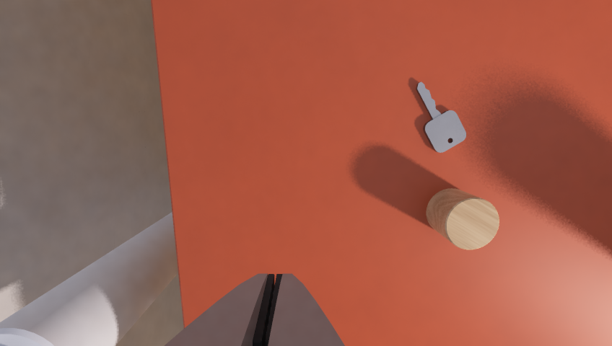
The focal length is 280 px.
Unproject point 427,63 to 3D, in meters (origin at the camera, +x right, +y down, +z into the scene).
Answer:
(0.092, -0.084, 0.216)

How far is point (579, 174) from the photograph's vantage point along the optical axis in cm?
23.1

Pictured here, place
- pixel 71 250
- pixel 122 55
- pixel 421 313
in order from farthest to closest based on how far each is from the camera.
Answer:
pixel 122 55
pixel 71 250
pixel 421 313

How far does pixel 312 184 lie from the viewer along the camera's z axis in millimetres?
230

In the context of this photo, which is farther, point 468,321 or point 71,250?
point 71,250

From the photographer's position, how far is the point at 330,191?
231 millimetres

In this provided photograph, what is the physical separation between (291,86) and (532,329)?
0.297 metres

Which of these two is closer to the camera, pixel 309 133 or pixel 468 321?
pixel 309 133

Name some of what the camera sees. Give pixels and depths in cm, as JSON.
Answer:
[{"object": "cylinder", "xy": [462, 218], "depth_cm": 20.1}, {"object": "key", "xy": [440, 124], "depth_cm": 22.0}]

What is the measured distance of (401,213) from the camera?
235 millimetres

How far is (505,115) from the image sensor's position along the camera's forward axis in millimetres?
223

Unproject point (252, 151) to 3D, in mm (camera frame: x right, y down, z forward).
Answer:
(-43, -17, 225)

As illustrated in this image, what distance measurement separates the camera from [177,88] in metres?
0.217

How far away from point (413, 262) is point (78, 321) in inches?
11.94

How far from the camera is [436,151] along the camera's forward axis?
0.224m

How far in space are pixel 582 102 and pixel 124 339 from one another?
0.823 m

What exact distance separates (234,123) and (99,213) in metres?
0.478

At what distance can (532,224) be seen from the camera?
0.778 feet
